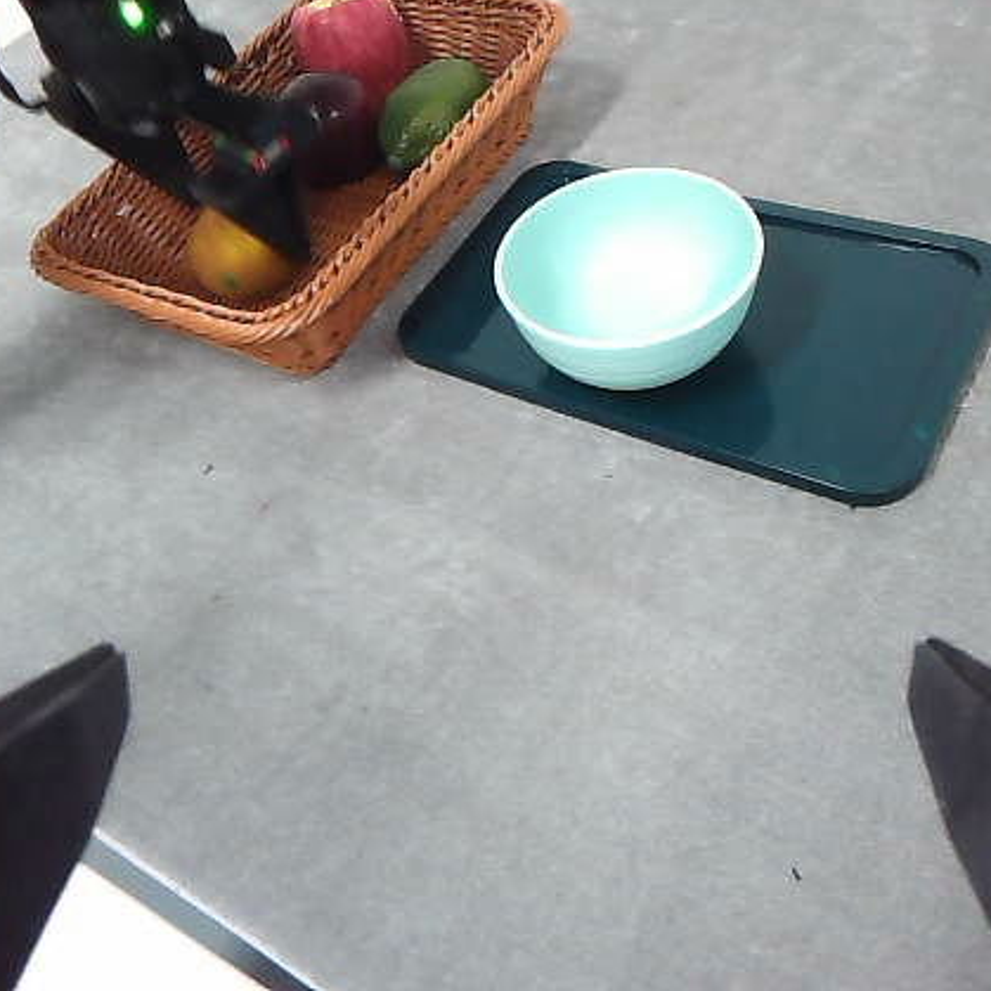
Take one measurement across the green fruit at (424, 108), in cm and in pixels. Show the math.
Actual size ≈ 7.1 cm
Edge pixels: (384, 149), (470, 62)
Size in the image = √((470 − 384)² + (149 − 62)²) = 122 px
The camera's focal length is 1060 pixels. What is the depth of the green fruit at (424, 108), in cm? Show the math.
Distance from the camera = focal length × actual size ÷ size in the image = 1060 × 7.1 ÷ 122 = 61.7 cm
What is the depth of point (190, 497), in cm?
50.7
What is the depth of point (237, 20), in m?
0.820
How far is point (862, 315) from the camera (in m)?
0.497
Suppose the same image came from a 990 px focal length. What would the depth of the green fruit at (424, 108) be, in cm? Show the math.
Distance from the camera = focal length × actual size ÷ size in the image = 990 × 7.1 ÷ 122 = 57.6 cm
